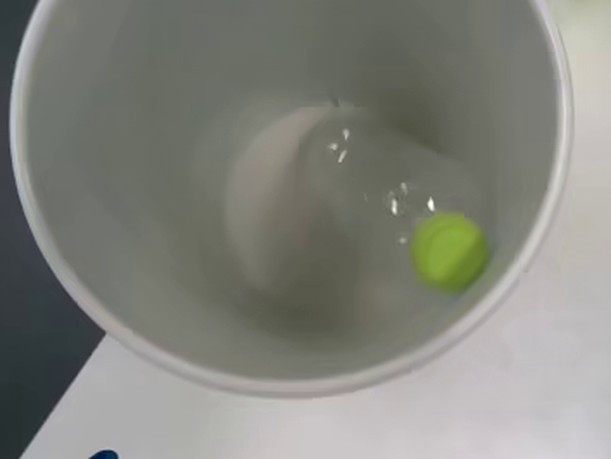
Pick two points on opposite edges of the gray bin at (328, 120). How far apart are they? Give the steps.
Real span: about 20.4 cm
Edge pixels: (11, 120), (570, 120)
Span in pixels = 570 - 11 = 559 px
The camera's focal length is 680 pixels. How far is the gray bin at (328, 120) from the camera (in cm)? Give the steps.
Depth = focal length * real span / span in pixels = 680 * 20.4 / 559 = 24.8 cm
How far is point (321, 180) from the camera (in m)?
0.438
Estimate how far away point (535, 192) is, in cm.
26.0
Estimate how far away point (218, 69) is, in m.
0.351
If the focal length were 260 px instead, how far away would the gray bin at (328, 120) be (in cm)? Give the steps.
Depth = focal length * real span / span in pixels = 260 * 20.4 / 559 = 9.5 cm
